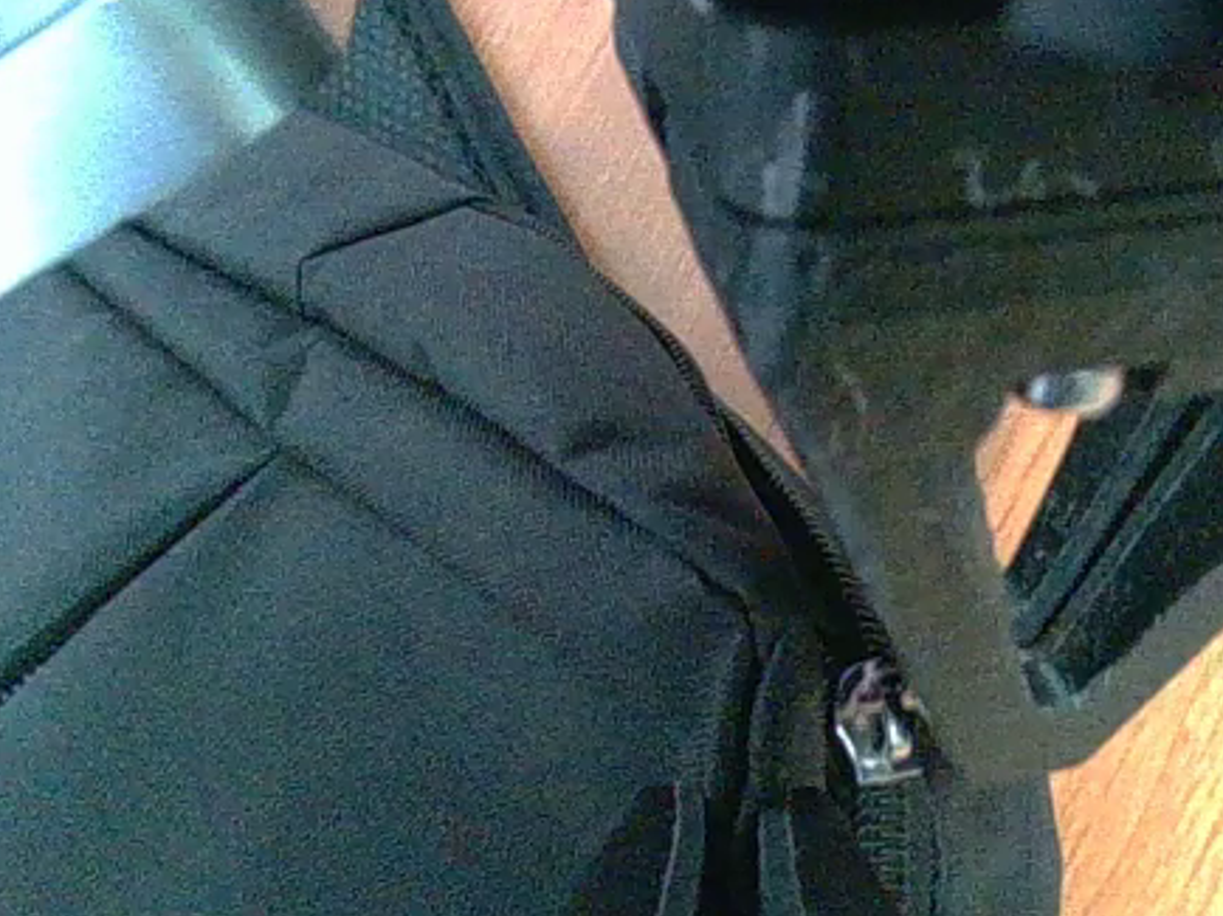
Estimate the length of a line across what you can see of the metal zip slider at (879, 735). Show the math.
Physical size: about 1.4 cm
Endpoints: (879, 660), (879, 784)
Size in the image = 784 - 660 = 124 px
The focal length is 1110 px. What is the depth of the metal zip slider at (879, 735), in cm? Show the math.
Depth = focal length * physical size / size in the image = 1110 * 1.4 / 124 = 12.5 cm
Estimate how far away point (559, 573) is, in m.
0.17
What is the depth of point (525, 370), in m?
0.18
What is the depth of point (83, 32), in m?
0.04
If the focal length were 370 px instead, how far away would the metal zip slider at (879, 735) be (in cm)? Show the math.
Depth = focal length * physical size / size in the image = 370 * 1.4 / 124 = 4.2 cm
